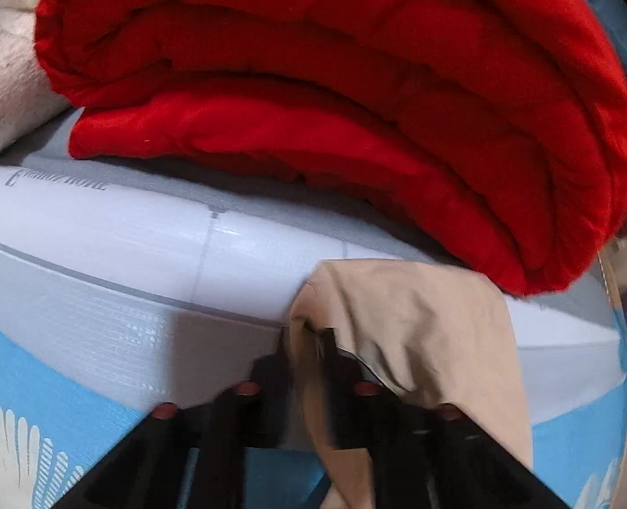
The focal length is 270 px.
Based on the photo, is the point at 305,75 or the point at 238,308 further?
the point at 238,308

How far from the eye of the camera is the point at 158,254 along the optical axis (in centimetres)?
14.7

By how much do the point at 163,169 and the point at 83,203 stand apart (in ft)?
0.225

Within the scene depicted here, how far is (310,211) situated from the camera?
0.208 metres

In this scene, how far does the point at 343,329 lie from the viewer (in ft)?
0.437

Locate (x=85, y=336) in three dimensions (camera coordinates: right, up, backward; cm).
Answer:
(-13.4, -4.7, -11.4)

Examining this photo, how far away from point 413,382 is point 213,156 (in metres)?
0.190

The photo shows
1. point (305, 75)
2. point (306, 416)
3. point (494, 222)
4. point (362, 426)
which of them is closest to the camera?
point (362, 426)

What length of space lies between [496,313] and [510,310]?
0.362 feet

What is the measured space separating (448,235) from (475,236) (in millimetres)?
24

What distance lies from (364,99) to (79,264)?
195 mm

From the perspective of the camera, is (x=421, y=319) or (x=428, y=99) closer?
(x=428, y=99)

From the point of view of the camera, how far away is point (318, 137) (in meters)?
0.148

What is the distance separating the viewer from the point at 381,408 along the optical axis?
6.9 centimetres

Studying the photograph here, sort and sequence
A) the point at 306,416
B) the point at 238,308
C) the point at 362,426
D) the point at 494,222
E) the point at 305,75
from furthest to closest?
the point at 494,222 → the point at 238,308 → the point at 305,75 → the point at 306,416 → the point at 362,426

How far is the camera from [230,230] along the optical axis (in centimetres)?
17.2

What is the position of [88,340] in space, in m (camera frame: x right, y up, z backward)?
(-0.132, -0.049, -0.114)

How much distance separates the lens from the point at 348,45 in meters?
0.102

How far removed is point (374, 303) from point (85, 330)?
0.553 ft

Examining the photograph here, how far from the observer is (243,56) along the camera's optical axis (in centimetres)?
11.6

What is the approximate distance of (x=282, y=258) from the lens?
17.6 cm

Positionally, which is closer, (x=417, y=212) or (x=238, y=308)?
(x=238, y=308)

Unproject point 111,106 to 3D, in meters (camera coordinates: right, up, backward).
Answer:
(-0.147, 0.111, -0.137)
